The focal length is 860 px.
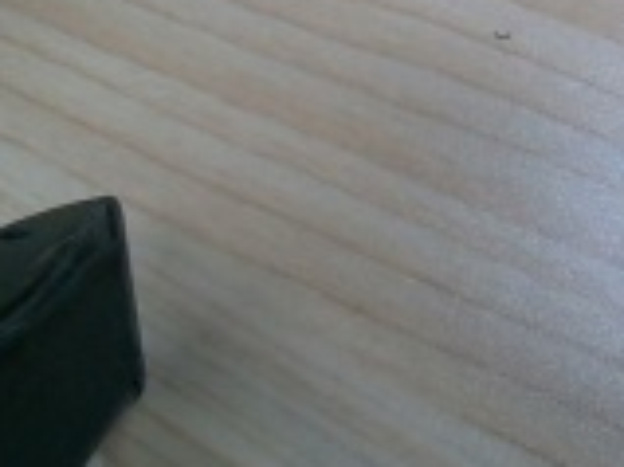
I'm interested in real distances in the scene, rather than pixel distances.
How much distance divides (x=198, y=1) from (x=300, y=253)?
0.042m

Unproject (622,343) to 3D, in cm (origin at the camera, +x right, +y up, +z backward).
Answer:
(3.6, -1.3, -9.5)

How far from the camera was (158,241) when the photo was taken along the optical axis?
0.362 feet

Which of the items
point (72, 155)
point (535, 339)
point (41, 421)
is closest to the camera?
point (41, 421)

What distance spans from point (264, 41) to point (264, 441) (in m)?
0.053

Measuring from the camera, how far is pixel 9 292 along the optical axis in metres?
0.070

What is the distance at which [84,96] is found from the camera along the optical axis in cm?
12.0

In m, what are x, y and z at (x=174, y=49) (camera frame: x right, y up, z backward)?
(-0.018, 0.025, -0.121)

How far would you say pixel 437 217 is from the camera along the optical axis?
105mm

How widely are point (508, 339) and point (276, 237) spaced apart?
31mm

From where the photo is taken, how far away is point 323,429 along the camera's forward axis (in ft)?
0.322

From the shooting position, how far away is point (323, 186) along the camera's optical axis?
109mm

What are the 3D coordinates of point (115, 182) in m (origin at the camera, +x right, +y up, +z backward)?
(-0.024, 0.007, -0.115)

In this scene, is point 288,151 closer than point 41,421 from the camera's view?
No

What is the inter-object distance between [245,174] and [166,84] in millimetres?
18

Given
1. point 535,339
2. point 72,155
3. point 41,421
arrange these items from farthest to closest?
1. point 72,155
2. point 535,339
3. point 41,421

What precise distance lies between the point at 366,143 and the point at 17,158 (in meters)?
0.045

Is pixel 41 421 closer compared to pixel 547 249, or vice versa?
pixel 41 421

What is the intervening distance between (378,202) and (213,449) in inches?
1.34

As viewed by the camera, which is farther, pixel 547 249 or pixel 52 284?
pixel 547 249

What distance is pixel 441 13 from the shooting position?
11.6 centimetres

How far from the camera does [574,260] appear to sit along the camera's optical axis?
3.92 inches

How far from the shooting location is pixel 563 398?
0.309ft
